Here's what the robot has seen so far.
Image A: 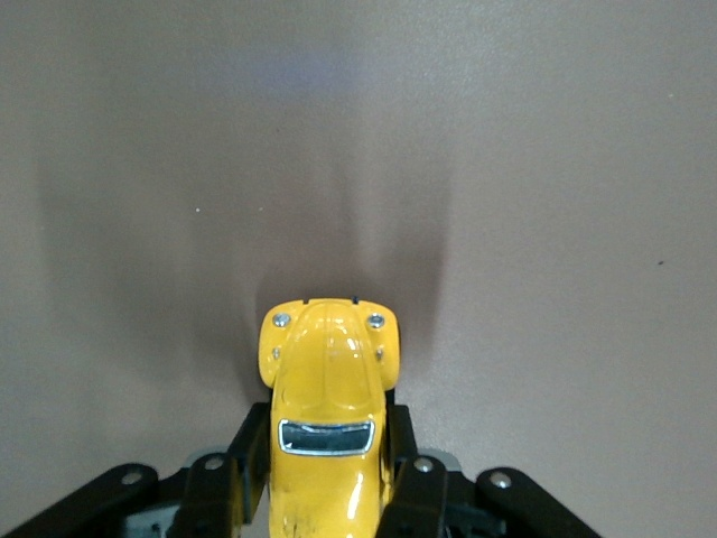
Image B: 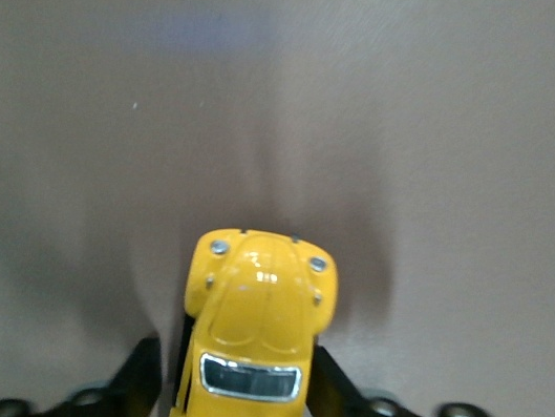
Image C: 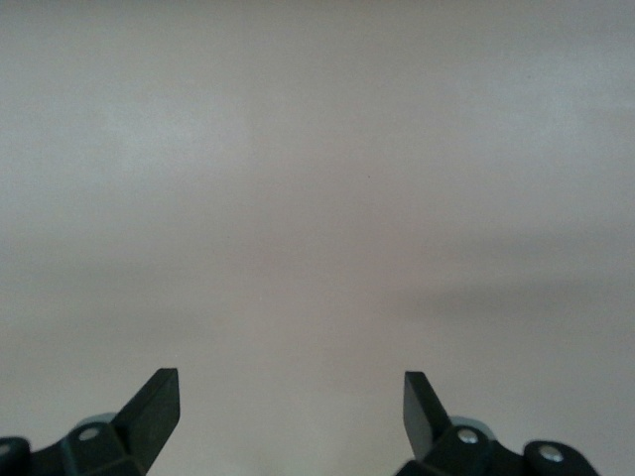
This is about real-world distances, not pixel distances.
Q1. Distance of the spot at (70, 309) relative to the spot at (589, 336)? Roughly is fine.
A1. 31 in

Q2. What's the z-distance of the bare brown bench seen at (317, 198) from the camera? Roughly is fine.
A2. 21 in

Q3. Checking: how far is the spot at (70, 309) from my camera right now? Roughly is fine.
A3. 23 in

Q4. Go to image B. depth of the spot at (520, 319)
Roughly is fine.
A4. 6 in

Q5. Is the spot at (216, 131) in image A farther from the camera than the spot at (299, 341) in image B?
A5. Yes

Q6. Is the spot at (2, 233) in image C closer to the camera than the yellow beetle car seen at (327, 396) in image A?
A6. No

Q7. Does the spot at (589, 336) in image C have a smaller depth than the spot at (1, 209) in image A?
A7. No

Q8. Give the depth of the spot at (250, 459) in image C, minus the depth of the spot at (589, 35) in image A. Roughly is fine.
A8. 19 in

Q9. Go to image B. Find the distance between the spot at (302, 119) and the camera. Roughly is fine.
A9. 5 in

